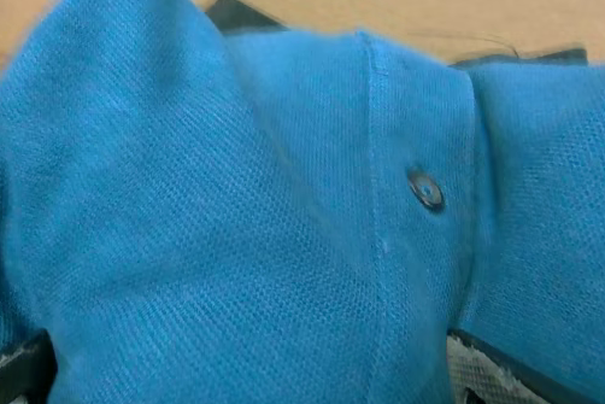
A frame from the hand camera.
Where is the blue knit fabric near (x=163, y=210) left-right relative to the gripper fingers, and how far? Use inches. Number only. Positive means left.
0.7
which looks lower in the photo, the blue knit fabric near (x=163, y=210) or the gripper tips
the gripper tips
